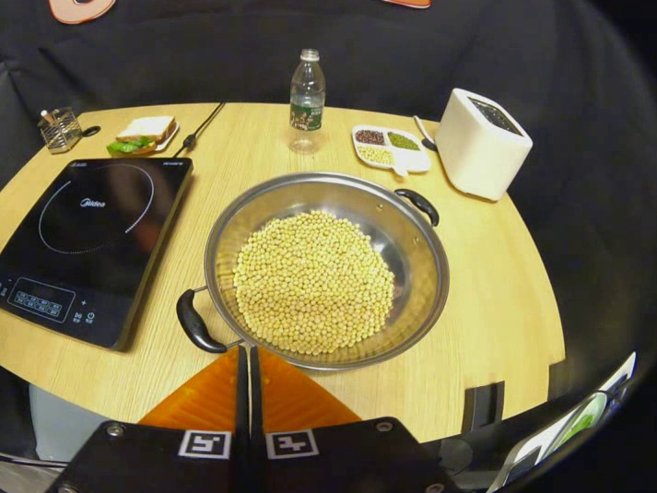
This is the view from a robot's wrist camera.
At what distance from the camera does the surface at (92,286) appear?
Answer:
25.3 cm.
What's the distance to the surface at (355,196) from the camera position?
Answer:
40.0 cm.
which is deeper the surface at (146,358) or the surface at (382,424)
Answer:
The surface at (146,358).
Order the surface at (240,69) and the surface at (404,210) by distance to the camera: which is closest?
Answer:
The surface at (404,210).
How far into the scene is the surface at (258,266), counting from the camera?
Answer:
35.1 cm.
